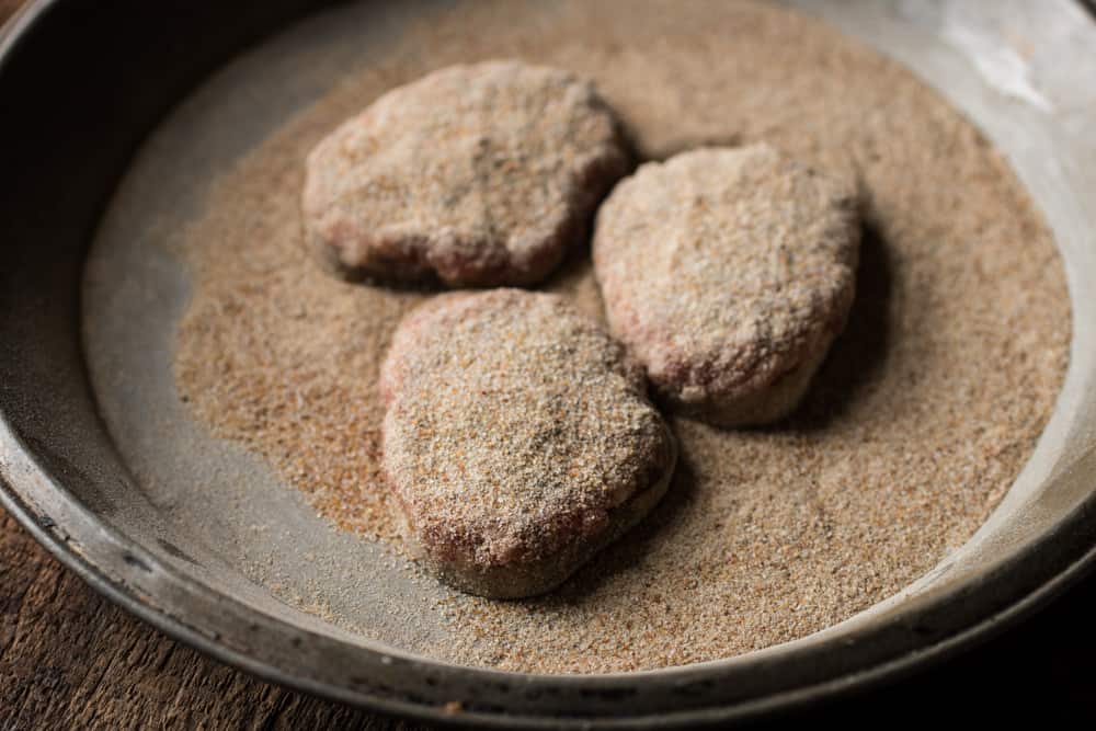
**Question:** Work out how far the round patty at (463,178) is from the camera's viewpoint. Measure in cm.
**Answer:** around 34 cm

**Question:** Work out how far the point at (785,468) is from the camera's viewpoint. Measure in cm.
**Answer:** around 32 cm

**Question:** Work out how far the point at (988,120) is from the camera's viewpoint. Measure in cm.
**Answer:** around 37 cm

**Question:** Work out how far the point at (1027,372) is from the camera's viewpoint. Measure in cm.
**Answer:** around 33 cm

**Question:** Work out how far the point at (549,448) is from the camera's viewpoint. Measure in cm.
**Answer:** around 30 cm

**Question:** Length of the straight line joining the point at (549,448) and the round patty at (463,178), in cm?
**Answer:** around 7 cm

